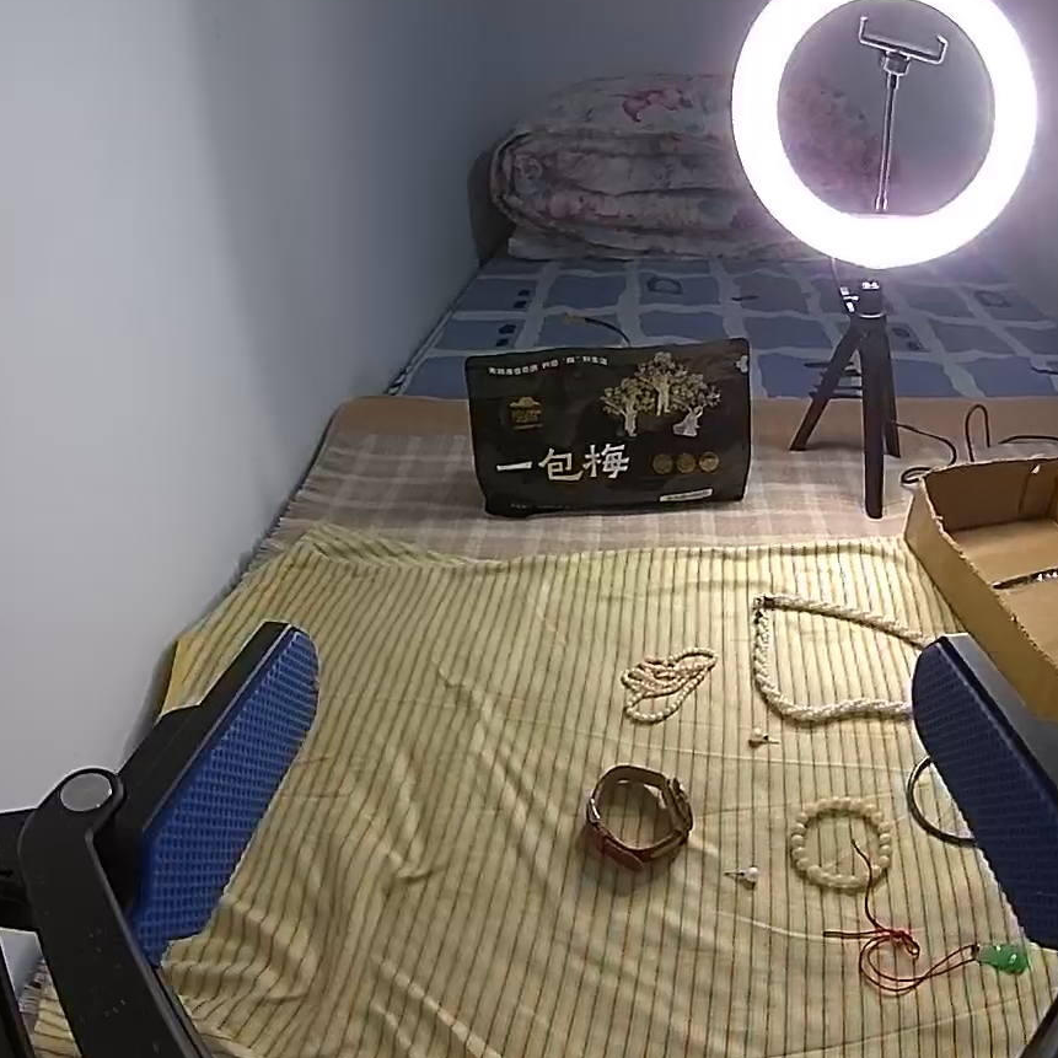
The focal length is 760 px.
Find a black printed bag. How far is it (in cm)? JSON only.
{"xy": [612, 446], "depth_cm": 63.9}
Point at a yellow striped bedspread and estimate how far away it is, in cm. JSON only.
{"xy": [483, 940], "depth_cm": 32.1}
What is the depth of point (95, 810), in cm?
6.2
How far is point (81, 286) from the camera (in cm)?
38.8
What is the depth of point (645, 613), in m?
0.54
